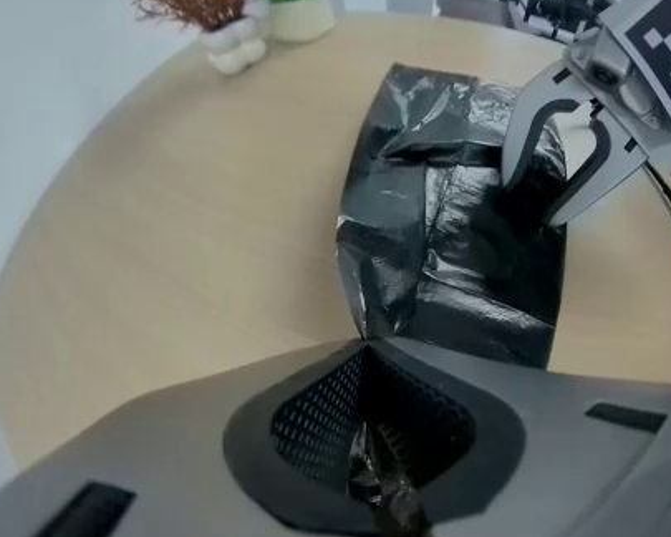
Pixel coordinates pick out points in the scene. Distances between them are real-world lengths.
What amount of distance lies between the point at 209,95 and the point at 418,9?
151.1cm

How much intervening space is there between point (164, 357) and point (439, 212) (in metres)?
0.263

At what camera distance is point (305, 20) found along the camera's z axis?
0.310 meters

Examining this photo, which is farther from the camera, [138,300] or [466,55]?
[466,55]

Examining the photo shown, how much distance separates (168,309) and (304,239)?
0.473 feet

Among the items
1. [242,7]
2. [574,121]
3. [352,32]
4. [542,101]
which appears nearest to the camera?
[542,101]

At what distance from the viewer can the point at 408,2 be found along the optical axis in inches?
35.35

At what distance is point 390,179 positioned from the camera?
0.626 ft

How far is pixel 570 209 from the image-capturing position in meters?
0.137

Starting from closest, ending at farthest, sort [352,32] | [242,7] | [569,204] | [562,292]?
1. [569,204]
2. [562,292]
3. [242,7]
4. [352,32]

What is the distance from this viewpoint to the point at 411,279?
0.164 metres

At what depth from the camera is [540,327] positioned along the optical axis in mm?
145

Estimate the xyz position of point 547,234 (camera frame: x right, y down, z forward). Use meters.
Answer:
(0.169, -0.020, 0.160)

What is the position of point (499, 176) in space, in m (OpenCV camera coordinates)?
(0.138, -0.073, 0.174)

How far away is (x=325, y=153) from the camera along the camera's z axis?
242 mm

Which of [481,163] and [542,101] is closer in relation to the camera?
[542,101]

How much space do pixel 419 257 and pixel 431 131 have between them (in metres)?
0.125

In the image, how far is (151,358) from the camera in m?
0.208

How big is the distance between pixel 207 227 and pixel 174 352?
11.9cm

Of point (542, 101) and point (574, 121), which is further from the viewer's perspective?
point (574, 121)

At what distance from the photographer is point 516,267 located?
15.9 cm

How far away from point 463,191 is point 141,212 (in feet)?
1.163

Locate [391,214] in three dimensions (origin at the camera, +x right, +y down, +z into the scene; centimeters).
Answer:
(4.2, -4.0, 18.1)
